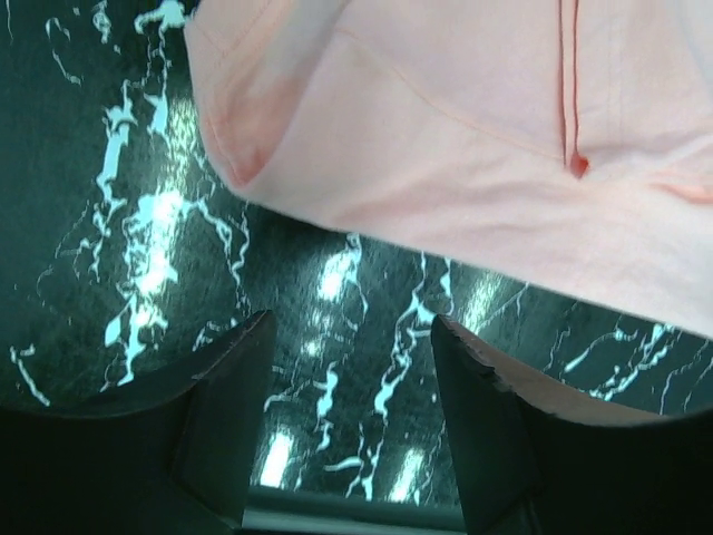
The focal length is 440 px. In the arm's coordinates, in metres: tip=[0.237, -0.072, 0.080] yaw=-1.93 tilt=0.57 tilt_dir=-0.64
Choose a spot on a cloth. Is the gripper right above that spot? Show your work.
Cloth: pixel (524, 139)
Where the gripper would land: (328, 264)
Offset right in the image ≈ 0.095 m
Offset up in the image ≈ 0.061 m
Image right, in the arm's axes = (cos(yaw), sin(yaw)) = (cos(-1.93), sin(-1.93)) = (-0.352, -0.936)
Image up, in the arm's axes = (-sin(yaw), cos(yaw)) = (0.936, -0.352)
Move = offset right × image right + offset up × image up = 0.095 × (-0.352, -0.936) + 0.061 × (0.936, -0.352) = (0.024, -0.110) m
New position = tip + move = (0.237, -0.072) + (0.024, -0.110) = (0.261, -0.182) m
Length of the move = √(0.024² + (-0.110)²) = 0.113 m
Lined up (within 0.02 m)? 0.113 ≥ 0.02, so no
